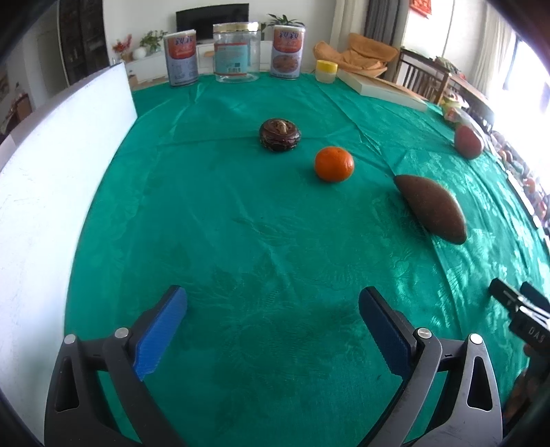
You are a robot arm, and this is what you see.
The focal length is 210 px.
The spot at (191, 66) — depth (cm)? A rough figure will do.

31 centimeters

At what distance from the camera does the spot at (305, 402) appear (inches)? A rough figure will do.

3 inches

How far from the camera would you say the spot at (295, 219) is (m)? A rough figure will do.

0.15 meters

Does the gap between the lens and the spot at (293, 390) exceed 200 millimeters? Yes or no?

no

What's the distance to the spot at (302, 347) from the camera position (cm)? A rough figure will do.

10 centimeters

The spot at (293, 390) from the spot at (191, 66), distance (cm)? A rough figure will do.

49 centimeters

